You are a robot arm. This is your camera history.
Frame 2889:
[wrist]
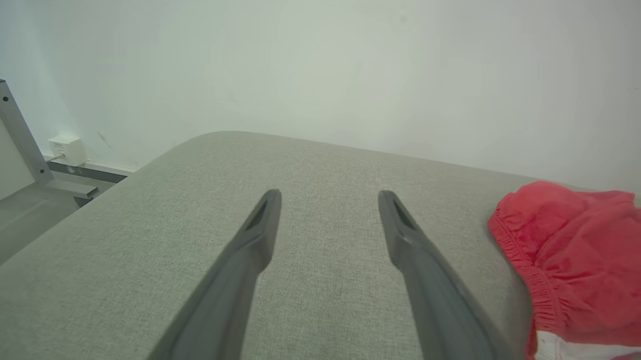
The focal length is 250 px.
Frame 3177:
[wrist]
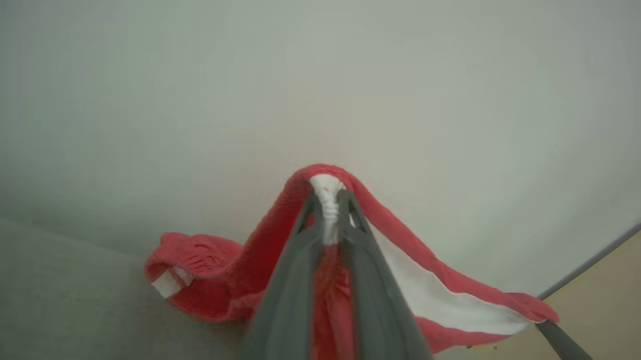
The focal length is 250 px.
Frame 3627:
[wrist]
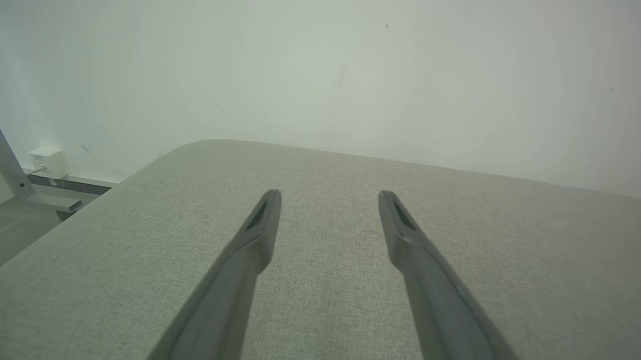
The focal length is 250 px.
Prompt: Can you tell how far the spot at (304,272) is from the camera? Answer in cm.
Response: 23 cm

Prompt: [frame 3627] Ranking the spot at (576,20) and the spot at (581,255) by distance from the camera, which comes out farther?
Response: the spot at (576,20)

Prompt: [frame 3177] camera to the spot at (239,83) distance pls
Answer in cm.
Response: 26 cm

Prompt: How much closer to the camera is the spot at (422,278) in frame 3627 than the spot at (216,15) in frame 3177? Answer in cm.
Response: 15 cm

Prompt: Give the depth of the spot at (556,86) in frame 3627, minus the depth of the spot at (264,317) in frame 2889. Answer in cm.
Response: 35 cm

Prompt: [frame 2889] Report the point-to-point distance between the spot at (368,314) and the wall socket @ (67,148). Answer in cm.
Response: 108 cm

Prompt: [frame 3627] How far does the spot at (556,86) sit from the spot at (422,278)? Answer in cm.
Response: 76 cm

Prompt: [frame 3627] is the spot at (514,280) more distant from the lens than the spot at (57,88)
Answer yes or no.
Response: no

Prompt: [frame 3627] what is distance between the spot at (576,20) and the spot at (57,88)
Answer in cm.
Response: 132 cm

